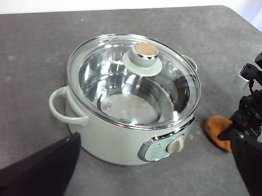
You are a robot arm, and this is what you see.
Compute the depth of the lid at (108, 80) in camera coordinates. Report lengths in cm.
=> approximately 48.4 cm
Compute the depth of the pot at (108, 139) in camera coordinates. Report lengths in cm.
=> approximately 34.6 cm
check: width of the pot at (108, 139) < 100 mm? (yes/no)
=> no
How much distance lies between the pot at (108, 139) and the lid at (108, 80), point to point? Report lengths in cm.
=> approximately 17.3 cm
